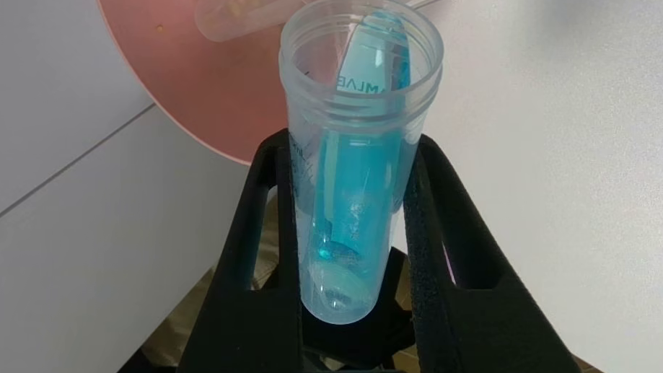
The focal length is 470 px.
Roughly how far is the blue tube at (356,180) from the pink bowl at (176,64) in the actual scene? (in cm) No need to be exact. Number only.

20

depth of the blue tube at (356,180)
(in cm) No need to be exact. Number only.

11

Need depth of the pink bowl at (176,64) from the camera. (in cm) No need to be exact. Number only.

27

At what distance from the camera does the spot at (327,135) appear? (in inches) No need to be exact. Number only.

4

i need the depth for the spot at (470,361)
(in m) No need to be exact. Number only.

0.07

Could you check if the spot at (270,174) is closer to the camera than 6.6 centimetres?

no

